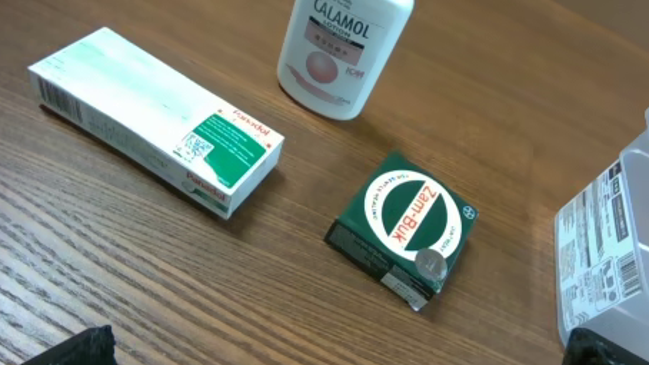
For a two-finger grasp, how wide is the white-and-green carton at (x=209, y=149)? -> 2.0in
For my lab report, what is the width of the green Zam-Buk box at (x=400, y=231)? -> 2.4in
How far from the camera would you say the white-and-green carton at (x=209, y=149) is? -> 8.9in
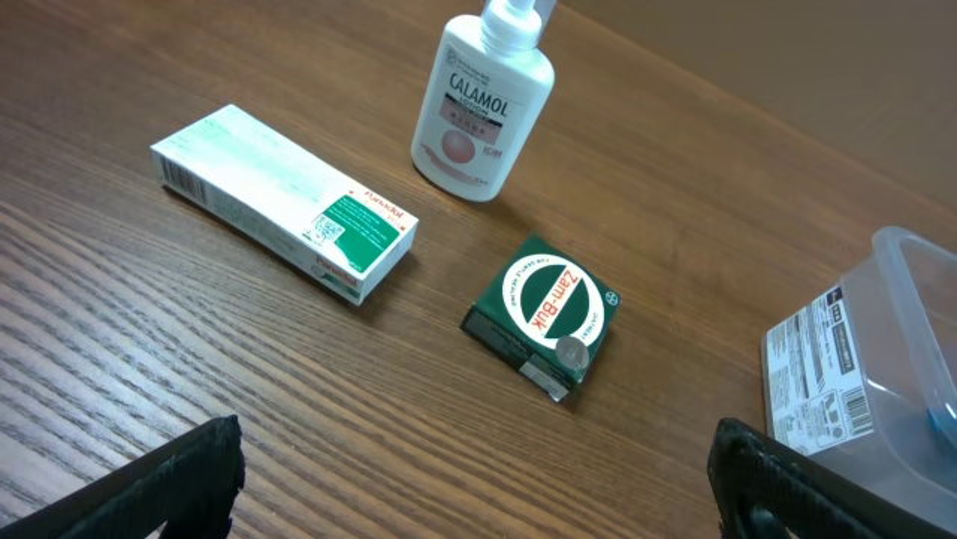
How far from the camera would you say the green Zam-Buk box at (x=540, y=316) is? -> 9.4in
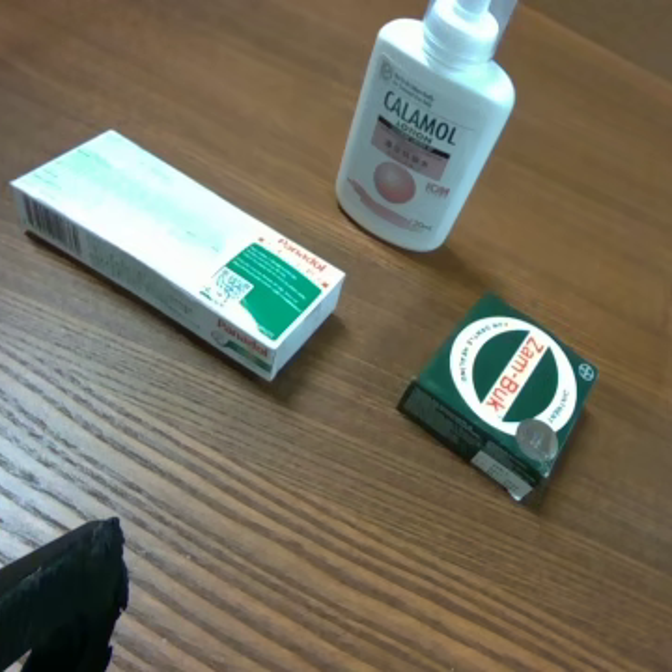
How far from the camera would you say the Calamol bottle at (x=439, y=92) is? -> 9.4in
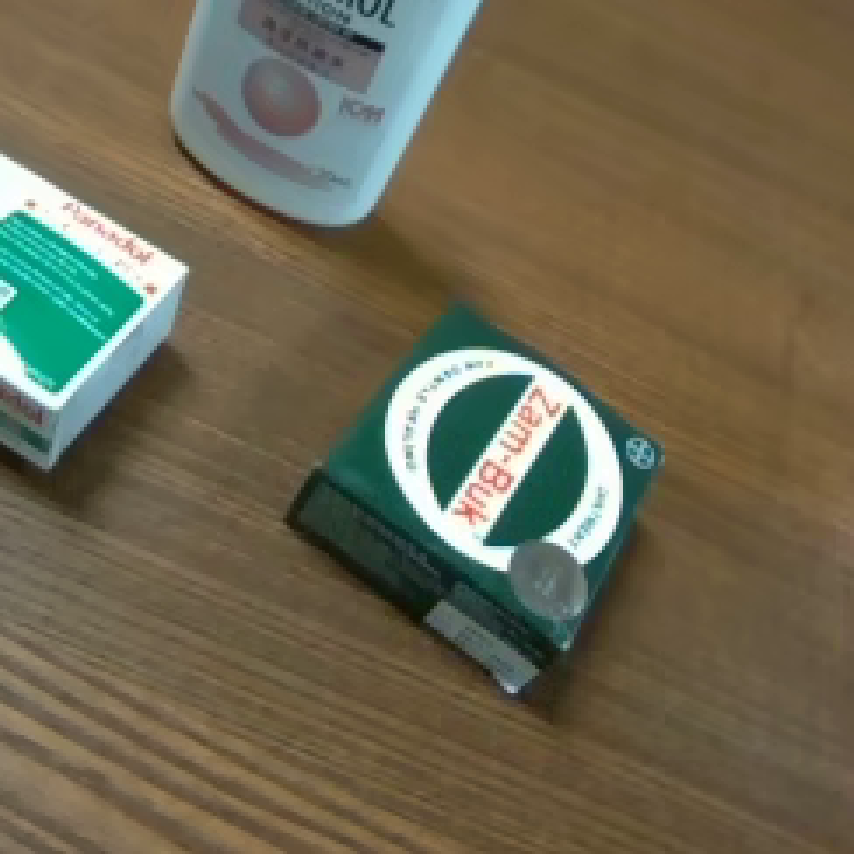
How far from the camera would you say the green Zam-Buk box at (x=474, y=495) is? -> 9.4in
